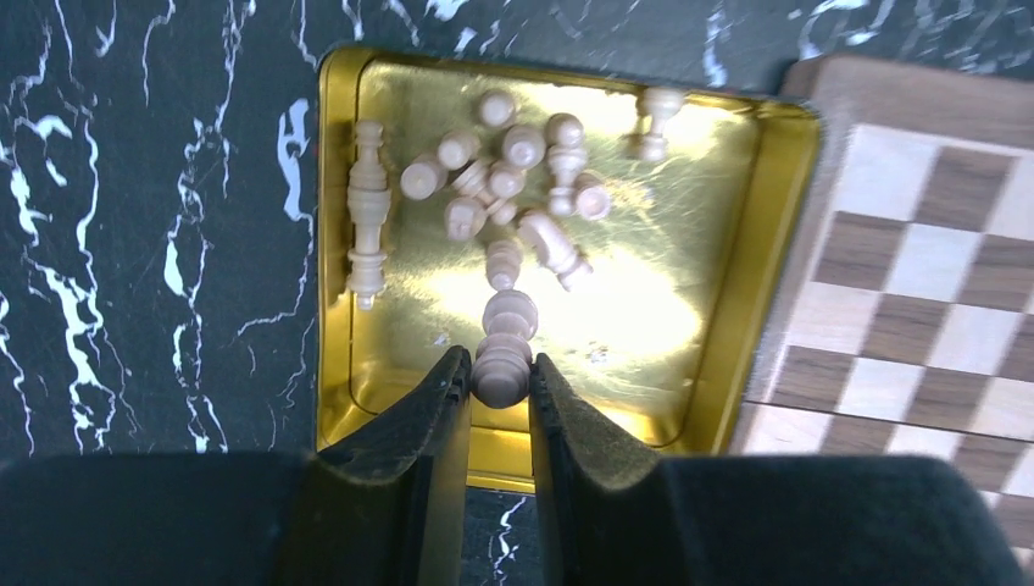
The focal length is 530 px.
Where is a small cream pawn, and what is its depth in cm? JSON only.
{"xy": [662, 100], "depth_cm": 19.3}
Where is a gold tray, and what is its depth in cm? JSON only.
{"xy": [648, 338], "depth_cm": 25.1}
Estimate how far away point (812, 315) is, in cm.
22.2
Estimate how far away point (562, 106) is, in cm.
21.8
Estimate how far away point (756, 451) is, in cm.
24.4
